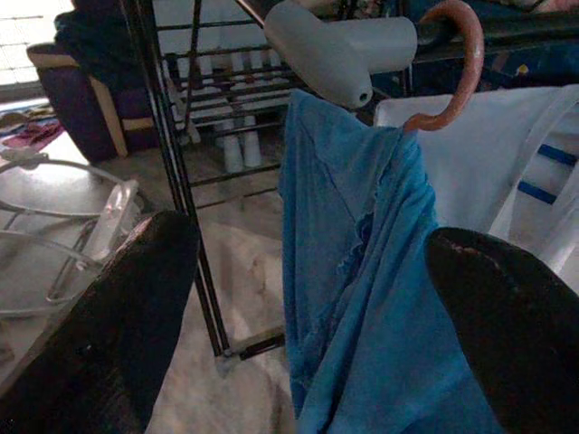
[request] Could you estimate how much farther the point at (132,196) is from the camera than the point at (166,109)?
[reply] 43.4 cm
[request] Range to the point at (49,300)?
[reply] 99.9 cm
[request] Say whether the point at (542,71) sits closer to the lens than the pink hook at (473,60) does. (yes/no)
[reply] No
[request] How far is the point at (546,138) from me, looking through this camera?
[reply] 34.8 cm
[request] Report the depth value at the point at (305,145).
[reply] 35.9 cm
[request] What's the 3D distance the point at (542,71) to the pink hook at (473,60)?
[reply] 70.1 cm
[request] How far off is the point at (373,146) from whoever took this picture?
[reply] 26.1 cm
